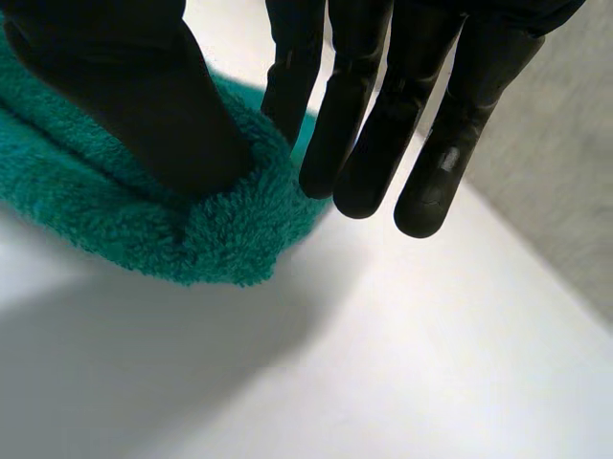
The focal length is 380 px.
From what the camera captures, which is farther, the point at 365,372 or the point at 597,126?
the point at 597,126

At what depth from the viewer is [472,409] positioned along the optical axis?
0.827 ft

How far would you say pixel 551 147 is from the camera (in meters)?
0.56

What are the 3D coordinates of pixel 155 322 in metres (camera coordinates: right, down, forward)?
(-0.071, 0.047, 0.181)

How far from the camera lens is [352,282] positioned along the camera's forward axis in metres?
0.27

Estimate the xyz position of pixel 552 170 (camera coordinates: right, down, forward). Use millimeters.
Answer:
(377, -84, 566)

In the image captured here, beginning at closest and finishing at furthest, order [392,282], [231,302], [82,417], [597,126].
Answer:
[82,417], [231,302], [392,282], [597,126]

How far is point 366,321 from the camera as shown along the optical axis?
0.823 ft

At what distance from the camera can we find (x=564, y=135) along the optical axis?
0.55 metres

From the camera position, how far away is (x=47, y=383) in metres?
0.15

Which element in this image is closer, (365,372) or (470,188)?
(365,372)

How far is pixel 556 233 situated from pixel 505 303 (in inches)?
11.67

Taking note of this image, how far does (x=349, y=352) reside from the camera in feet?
0.75

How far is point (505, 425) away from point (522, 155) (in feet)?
1.49

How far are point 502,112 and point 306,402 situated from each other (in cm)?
56.1

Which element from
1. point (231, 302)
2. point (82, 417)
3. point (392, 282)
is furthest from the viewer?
point (392, 282)

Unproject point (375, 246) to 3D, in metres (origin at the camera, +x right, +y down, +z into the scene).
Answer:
(0.058, 0.016, 0.304)

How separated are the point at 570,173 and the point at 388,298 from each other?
1.493 feet

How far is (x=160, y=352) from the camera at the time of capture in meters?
0.17

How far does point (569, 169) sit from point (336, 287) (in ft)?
1.62

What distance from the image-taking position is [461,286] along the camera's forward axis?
0.34 m

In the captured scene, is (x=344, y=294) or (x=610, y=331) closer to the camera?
(x=344, y=294)
